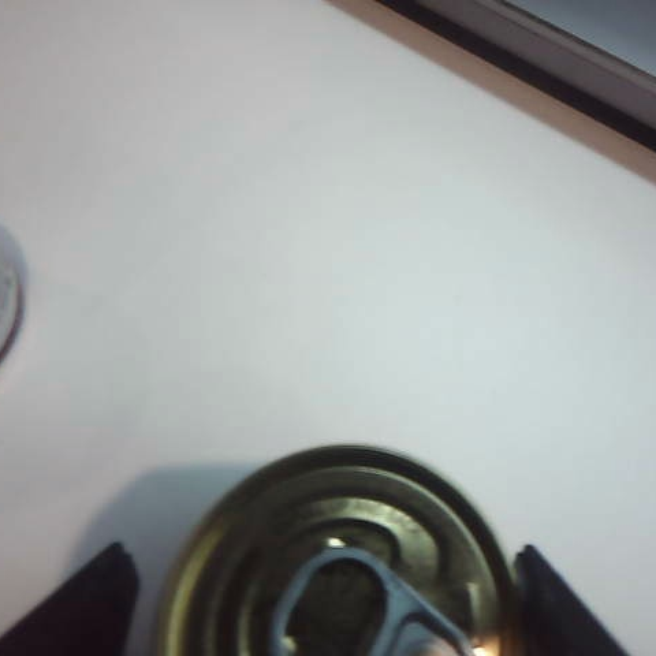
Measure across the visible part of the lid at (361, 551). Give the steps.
Physical size ≈ 4.9 cm
Edge pixels: (183, 551), (499, 551)
Size in the image = 499 - 183 = 316 px
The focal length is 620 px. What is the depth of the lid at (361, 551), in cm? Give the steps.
Depth = focal length × physical size / size in the image = 620 × 4.9 / 316 = 9.6 cm
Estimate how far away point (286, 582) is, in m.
0.09
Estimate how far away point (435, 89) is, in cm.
19.6
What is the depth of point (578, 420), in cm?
14.6
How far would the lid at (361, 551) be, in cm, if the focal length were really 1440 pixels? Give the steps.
Depth = focal length × physical size / size in the image = 1440 × 4.9 / 316 = 22.3 cm
